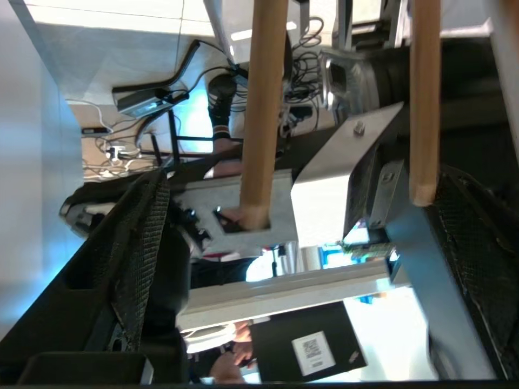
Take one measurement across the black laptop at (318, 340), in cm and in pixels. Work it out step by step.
Actual span ≈ 29.2 cm
Endpoints: (256, 357), (353, 332)
Span in pixels = √((353 − 256)² + (357 − 332)²) = 100 px
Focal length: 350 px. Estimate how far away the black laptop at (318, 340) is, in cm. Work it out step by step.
Distance = focal length × actual span ÷ span in pixels = 350 × 29.2 ÷ 100 = 102.2 cm
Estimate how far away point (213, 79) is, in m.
1.347
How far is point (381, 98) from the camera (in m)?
0.358
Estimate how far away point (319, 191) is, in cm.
31.2
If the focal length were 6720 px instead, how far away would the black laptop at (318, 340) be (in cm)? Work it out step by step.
Distance = focal length × actual span ÷ span in pixels = 6720 × 29.2 ÷ 100 = 1962.2 cm
